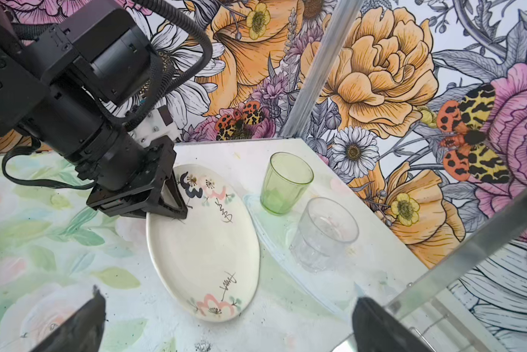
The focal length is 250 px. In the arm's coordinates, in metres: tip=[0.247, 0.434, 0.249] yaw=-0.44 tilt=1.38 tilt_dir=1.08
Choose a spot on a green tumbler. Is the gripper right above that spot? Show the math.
Green tumbler: pixel (278, 185)
Where the gripper would land: below the image
Offset right in the image ≈ 0.134 m
Offset up in the image ≈ 0.283 m
Image right, in the arm's axes = (cos(yaw), sin(yaw)) = (cos(-0.44), sin(-0.44)) = (0.905, -0.426)
Image up, in the arm's axes = (-sin(yaw), cos(yaw)) = (0.426, 0.905)
Move = offset right × image right + offset up × image up = 0.134 × (0.905, -0.426) + 0.283 × (0.426, 0.905) = (0.242, 0.199) m
New position = tip + move = (0.247, 0.434) + (0.242, 0.199) = (0.489, 0.633) m
Length of the move = √(0.242² + 0.199²) = 0.313 m
Lined up (within 0.02 m)? 0.313 ≥ 0.02, so no
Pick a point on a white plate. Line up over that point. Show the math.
White plate: pixel (202, 249)
Where the gripper would land: below the image
Offset right in the image ≈ 0.017 m
Offset up in the image ≈ 0.166 m
Image right, in the arm's axes = (cos(yaw), sin(yaw)) = (cos(-0.44), sin(-0.44)) = (0.905, -0.426)
Image up, in the arm's axes = (-sin(yaw), cos(yaw)) = (0.426, 0.905)
Move = offset right × image right + offset up × image up = 0.017 × (0.905, -0.426) + 0.166 × (0.426, 0.905) = (0.086, 0.143) m
New position = tip + move = (0.247, 0.434) + (0.086, 0.143) = (0.333, 0.577) m
Length of the move = √(0.086² + 0.143²) = 0.167 m
Lined up before the move (within 0.02 m)? 0.167 ≥ 0.02, so no
